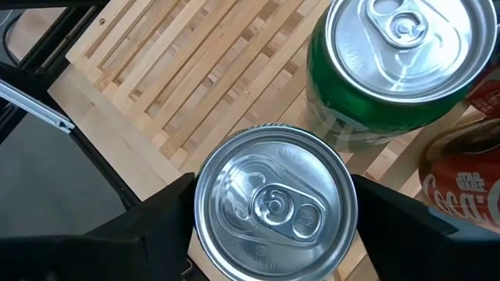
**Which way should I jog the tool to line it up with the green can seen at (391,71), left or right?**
Right, no doubt.

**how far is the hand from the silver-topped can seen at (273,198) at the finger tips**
The silver-topped can seen at (273,198) is 0.9 inches away.

